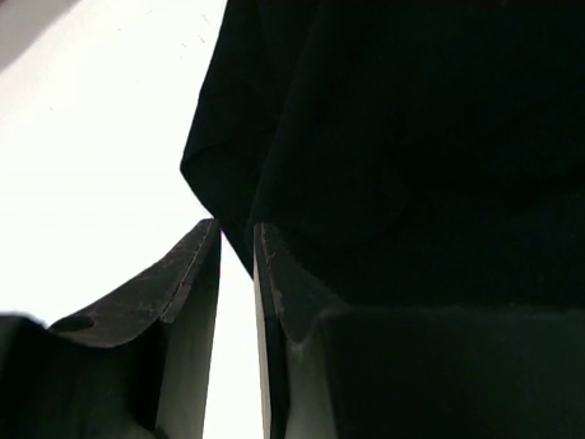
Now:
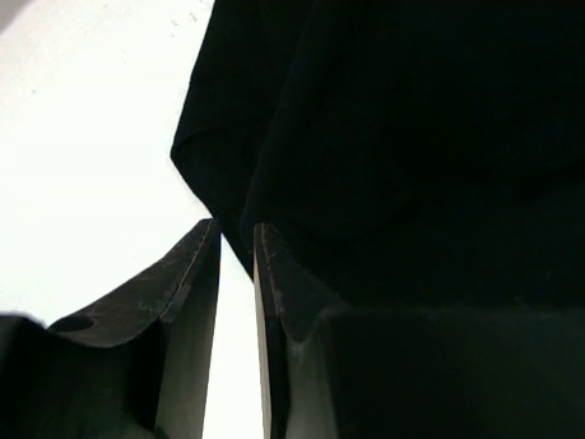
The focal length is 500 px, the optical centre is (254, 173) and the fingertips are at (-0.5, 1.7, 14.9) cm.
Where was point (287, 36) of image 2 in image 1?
[288, 56]
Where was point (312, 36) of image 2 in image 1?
[312, 56]
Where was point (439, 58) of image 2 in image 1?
[432, 75]
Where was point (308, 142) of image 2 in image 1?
[310, 155]
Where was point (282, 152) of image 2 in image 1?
[285, 165]
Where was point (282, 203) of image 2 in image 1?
[285, 213]
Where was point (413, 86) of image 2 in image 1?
[408, 101]
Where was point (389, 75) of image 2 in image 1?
[385, 92]
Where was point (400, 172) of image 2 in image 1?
[397, 183]
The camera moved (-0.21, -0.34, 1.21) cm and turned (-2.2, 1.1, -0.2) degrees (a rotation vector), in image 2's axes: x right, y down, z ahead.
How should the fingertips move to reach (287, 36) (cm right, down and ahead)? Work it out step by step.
In image 1: (288, 56)
Lens distortion: small
With the camera's turn undone = (288, 56) rotated by (2.2, -1.1, 0.2) degrees = (279, 36)
Disparity in x = 279 - 287 = -8 px, too small to triangulate
Estimated depth ≈ 20.1 cm
Right of the camera = (x - centre x) * depth / focal length = (287 - 254) * 20.1 / 500 = 1.3 cm
Down from the camera = (y - centre y) * depth / focal length = (36 - 173) * 20.1 / 500 = -5.5 cm
From the fingertips = (right, down, depth) - fingertips = (1.3, -5.5, 20.1) - (-0.5, 1.7, 14.9) = (1.8, -7.2, 5.2) cm
Between the fingers? no
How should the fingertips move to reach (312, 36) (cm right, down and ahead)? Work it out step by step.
In image 1: (312, 56)
Lens distortion: small
With the camera's turn undone = (312, 56) rotated by (2.2, -1.1, 0.2) degrees = (303, 36)
Disparity in x = 303 - 312 = -9 px, too small to triangulate
Estimated depth ≈ 18.8 cm
Right of the camera = (x - centre x) * depth / focal length = (312 - 254) * 18.8 / 500 = 2.2 cm
Down from the camera = (y - centre y) * depth / focal length = (36 - 173) * 18.8 / 500 = -5.2 cm
From the fingertips = (right, down, depth) - fingertips = (2.2, -5.2, 18.8) - (-0.5, 1.7, 14.9) = (2.7, -6.9, 3.9) cm
Between the fingers? no
